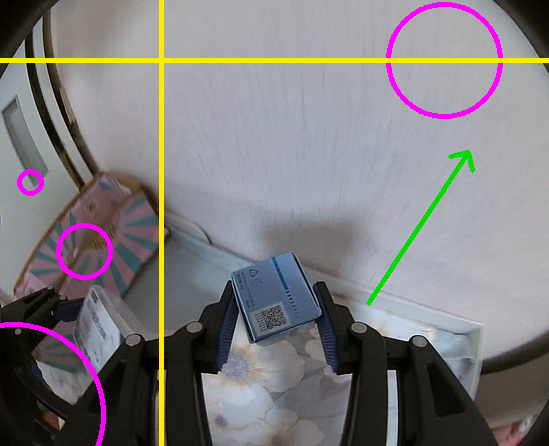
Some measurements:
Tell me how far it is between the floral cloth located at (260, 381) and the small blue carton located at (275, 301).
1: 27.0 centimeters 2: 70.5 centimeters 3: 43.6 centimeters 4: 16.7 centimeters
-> 4: 16.7 centimeters
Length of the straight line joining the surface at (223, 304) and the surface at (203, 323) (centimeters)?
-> 1.7 centimeters
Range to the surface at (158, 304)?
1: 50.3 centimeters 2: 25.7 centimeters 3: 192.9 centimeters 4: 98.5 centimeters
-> 2: 25.7 centimeters
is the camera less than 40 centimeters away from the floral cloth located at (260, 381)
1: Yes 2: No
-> 1: Yes
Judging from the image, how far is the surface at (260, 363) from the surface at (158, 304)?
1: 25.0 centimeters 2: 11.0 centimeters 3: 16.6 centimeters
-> 3: 16.6 centimeters
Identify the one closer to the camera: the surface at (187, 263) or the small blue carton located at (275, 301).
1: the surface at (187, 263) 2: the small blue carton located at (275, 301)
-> 2: the small blue carton located at (275, 301)
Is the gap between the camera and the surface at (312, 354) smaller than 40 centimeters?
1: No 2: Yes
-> 2: Yes
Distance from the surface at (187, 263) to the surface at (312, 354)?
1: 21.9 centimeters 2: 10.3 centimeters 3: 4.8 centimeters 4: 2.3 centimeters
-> 1: 21.9 centimeters
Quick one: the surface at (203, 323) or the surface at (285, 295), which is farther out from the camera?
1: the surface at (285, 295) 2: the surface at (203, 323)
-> 1: the surface at (285, 295)
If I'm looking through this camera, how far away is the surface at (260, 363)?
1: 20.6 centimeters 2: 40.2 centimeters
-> 1: 20.6 centimeters
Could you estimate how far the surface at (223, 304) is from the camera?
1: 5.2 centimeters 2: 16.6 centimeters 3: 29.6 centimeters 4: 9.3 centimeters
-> 4: 9.3 centimeters
